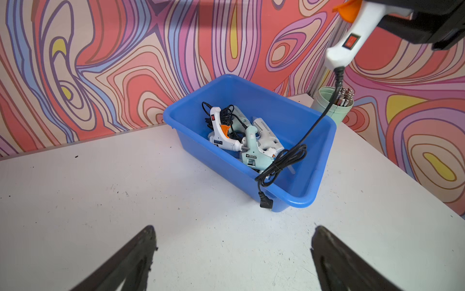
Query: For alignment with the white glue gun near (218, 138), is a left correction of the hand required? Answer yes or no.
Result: yes
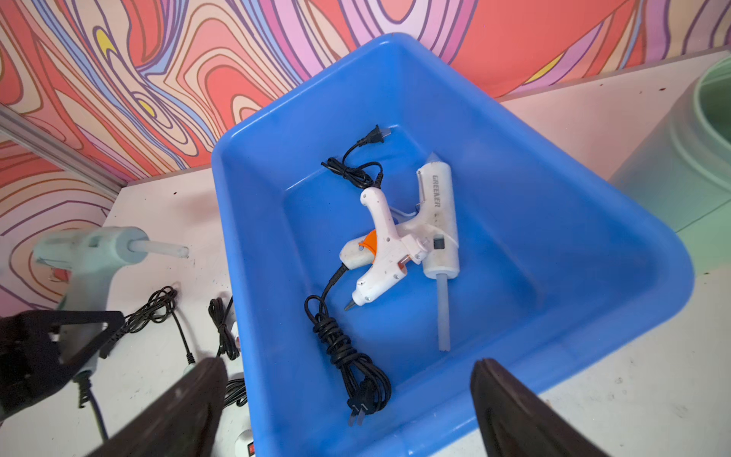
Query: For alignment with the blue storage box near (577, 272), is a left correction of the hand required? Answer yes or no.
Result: no
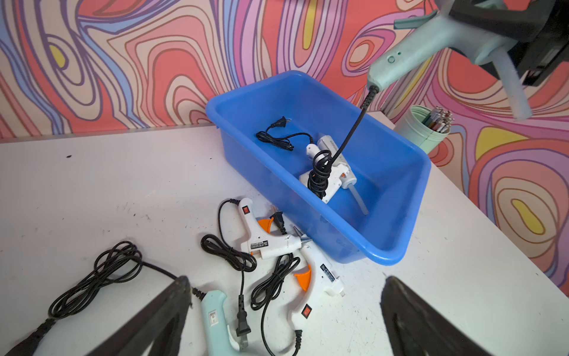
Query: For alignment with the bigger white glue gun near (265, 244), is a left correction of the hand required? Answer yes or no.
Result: yes
